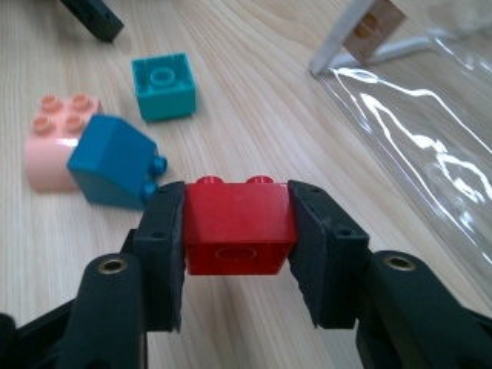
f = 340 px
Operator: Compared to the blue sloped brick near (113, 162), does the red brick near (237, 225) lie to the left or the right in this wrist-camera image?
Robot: right
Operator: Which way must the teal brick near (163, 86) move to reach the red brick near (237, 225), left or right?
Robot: right
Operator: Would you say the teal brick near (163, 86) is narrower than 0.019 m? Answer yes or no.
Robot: No.
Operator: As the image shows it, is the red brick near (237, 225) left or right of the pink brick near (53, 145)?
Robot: right
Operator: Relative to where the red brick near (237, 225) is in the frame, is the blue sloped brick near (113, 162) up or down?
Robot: up
